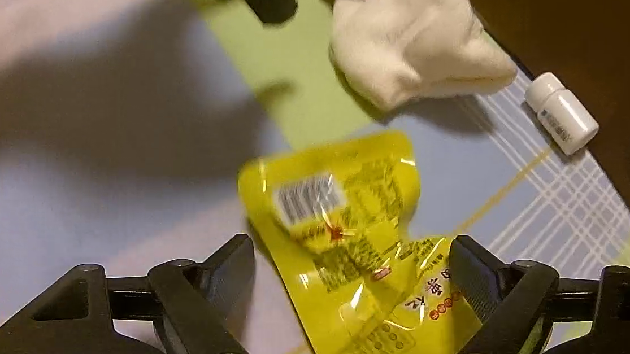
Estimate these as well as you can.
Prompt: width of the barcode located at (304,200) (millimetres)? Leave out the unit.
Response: 15

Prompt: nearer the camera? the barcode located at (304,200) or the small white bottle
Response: barcode

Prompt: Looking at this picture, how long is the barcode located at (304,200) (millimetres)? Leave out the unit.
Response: 25

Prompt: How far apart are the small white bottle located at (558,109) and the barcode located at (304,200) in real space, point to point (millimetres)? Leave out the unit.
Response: 158

